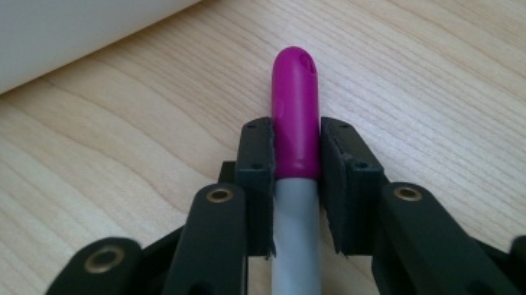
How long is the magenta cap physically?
40 millimeters
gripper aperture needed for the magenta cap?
14 millimeters
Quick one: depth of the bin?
92 millimeters
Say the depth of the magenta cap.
91 millimeters
